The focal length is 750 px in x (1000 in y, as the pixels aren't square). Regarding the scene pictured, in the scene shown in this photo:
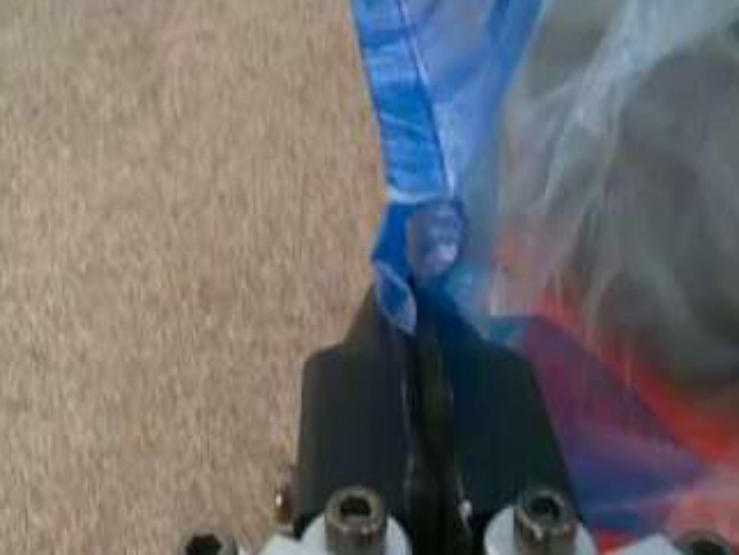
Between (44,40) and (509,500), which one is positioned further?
(44,40)

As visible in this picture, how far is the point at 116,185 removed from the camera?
1.305ft

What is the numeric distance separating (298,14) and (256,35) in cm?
2.7

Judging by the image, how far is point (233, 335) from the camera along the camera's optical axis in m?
0.366

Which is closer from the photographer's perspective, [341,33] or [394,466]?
[394,466]

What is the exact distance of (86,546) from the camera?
12.74 inches

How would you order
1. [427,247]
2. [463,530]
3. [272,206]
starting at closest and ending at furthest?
[463,530] < [427,247] < [272,206]

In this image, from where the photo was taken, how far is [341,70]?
17.02 inches

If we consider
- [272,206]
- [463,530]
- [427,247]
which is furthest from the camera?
[272,206]

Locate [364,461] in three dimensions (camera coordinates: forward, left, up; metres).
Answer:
(0.100, 0.001, -0.019)

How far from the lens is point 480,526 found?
9.1 cm

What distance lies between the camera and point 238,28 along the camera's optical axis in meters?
0.442

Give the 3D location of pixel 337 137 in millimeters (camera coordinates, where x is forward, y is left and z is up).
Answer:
(414, 18, 58)

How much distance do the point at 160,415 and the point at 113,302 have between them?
0.054 metres

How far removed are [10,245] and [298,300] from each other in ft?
0.502

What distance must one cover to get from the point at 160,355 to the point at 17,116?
0.145 m

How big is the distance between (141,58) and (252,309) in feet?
0.465

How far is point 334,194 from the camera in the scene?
1.313 feet

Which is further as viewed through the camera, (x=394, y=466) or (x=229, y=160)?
(x=229, y=160)

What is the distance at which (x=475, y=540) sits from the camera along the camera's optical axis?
91 mm

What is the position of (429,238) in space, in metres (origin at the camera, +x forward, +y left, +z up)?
(0.124, -0.010, 0.005)

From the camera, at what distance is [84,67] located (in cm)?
42.7

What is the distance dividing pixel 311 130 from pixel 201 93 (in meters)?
0.066
